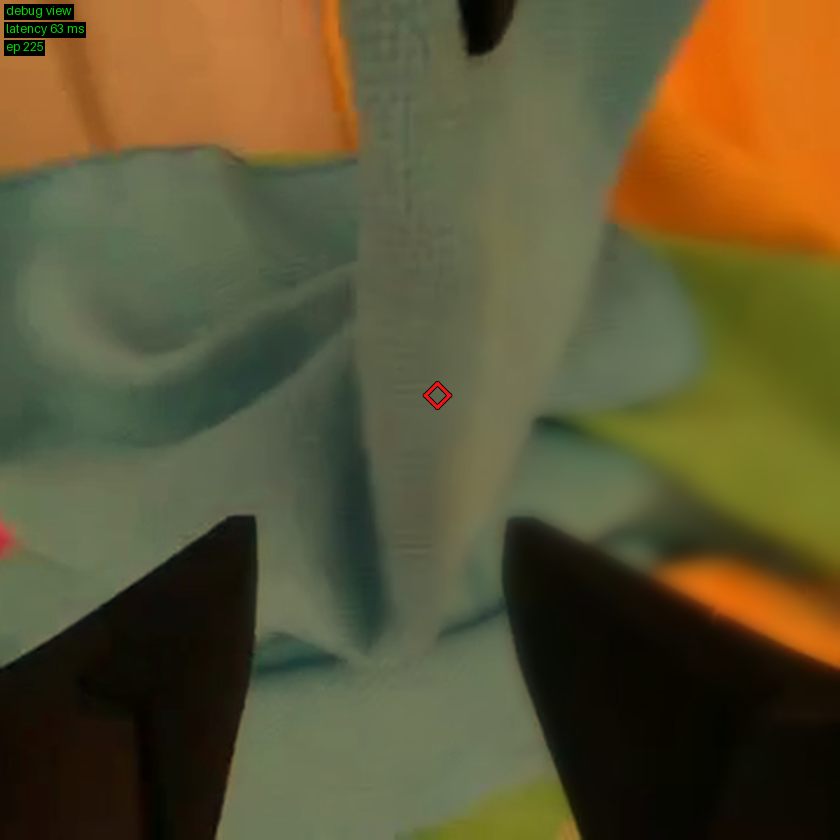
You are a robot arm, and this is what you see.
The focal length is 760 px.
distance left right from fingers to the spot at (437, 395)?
6 millimetres right
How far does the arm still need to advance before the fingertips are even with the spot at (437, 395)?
9 millimetres
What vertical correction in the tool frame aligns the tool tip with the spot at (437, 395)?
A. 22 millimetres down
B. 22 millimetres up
B. 22 millimetres up
